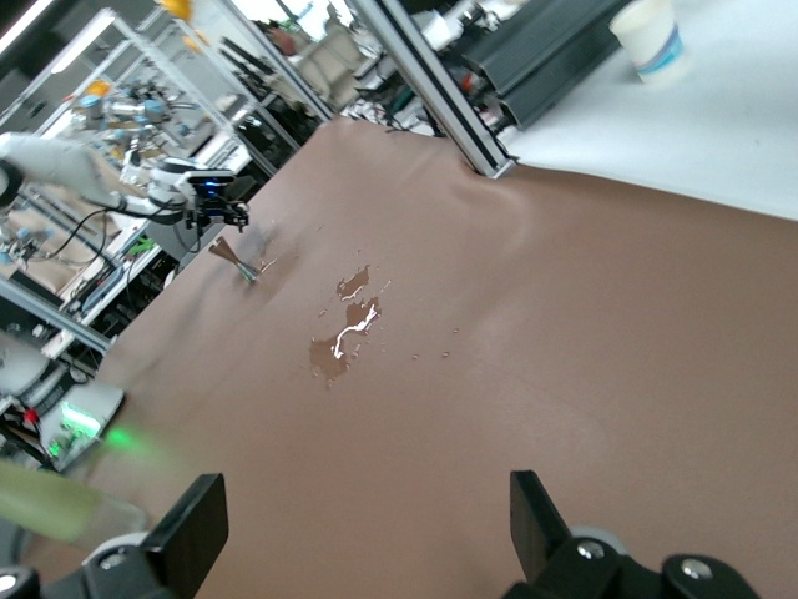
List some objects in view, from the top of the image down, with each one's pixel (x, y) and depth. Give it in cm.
- white paper cup: [647, 30]; 57.0 cm
- pale green bottle: [49, 504]; 63.1 cm

